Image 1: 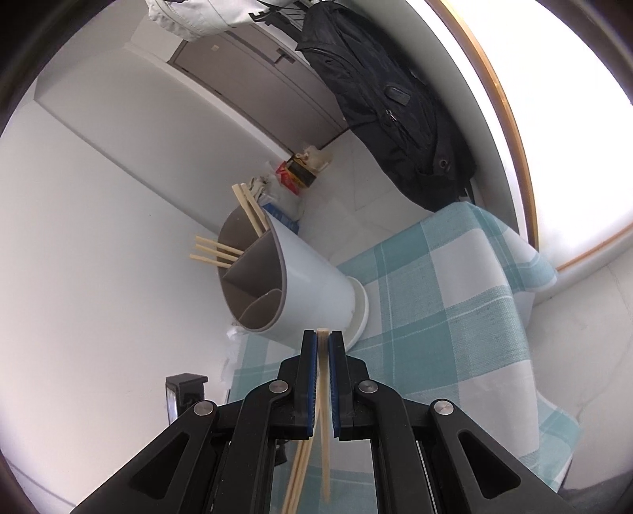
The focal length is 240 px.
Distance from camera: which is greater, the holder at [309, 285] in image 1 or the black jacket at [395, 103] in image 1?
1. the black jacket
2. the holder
1.
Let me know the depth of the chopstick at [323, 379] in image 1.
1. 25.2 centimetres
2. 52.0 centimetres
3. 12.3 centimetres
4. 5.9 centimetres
3.
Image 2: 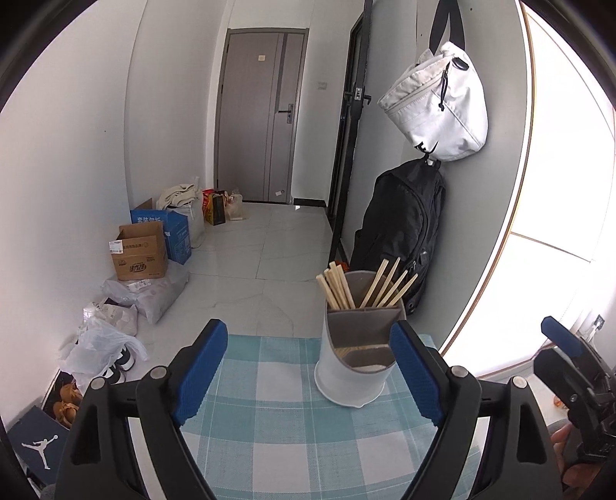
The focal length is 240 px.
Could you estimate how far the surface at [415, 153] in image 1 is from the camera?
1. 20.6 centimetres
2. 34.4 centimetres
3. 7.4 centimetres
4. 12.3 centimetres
2.
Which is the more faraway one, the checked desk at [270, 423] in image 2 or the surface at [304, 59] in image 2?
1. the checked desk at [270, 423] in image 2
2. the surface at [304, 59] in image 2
2.
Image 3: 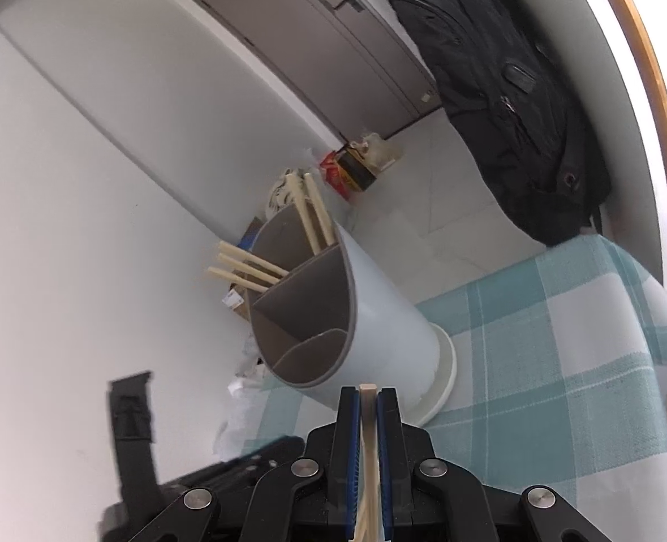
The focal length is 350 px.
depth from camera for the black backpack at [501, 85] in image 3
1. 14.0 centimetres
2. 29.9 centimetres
2.
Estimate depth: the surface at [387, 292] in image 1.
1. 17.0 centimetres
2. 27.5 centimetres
2.
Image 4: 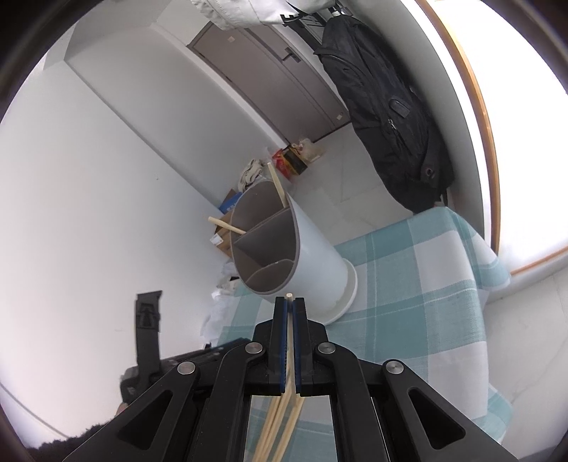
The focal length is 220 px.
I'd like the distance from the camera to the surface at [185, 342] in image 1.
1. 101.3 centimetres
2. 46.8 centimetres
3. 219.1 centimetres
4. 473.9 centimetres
1.
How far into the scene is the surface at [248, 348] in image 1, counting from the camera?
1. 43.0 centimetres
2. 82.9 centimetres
1.
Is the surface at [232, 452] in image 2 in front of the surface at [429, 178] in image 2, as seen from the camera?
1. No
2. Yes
2.
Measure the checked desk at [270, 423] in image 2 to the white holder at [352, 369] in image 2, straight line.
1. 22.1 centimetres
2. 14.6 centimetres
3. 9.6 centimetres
2.
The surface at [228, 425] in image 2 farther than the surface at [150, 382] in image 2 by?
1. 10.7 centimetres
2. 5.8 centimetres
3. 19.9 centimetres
3.
